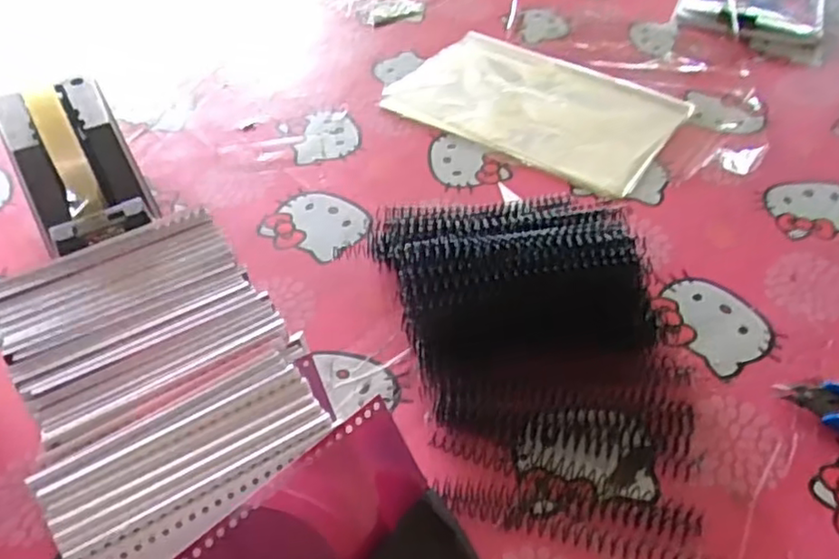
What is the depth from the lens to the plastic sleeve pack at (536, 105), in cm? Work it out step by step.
Edge pixels: (380, 101), (693, 111)
Physical span parallel to the image plane ~ 31.0 cm
Apparent span = sqrt((693 - 380)**2 + (111 - 101)**2) = 313 px
Focal length ~ 670 px
Distance = focal length * physical span / apparent span = 670 * 31.0 / 313 = 66.4 cm
